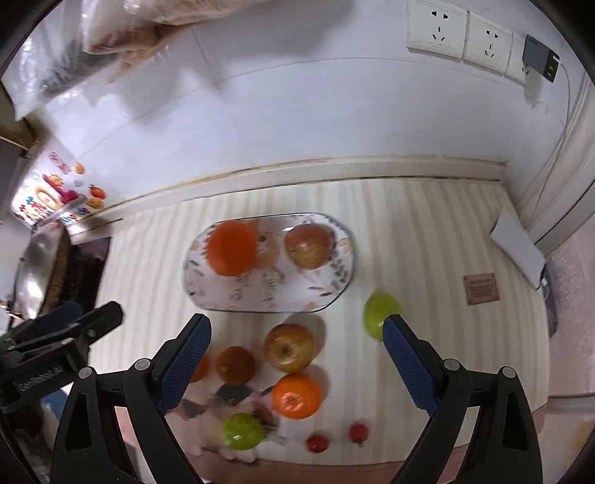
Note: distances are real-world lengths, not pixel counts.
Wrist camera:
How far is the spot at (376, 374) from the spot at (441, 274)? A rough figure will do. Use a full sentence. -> Taking depth into account, the spot at (376, 374) and the spot at (441, 274) are 18 cm apart.
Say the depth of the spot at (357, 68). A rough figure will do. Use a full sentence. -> The camera is separated from the spot at (357, 68) by 23 cm.
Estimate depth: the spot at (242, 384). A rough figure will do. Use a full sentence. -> Relative to the camera, the spot at (242, 384) sits at a depth of 30 cm.
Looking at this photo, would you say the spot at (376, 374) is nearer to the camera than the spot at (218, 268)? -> Yes
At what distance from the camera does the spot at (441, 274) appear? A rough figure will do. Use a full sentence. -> In this image, the depth of the spot at (441, 274) is roughly 31 cm.
